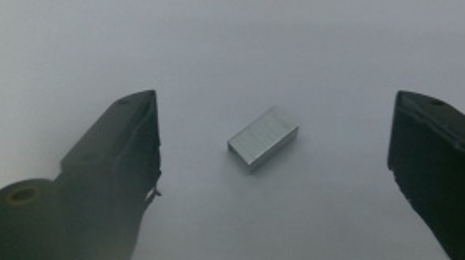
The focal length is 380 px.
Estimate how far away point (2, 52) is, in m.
0.17
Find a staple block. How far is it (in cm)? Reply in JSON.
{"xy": [262, 137], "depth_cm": 13.7}
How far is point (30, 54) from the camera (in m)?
0.17
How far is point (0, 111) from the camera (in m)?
0.15
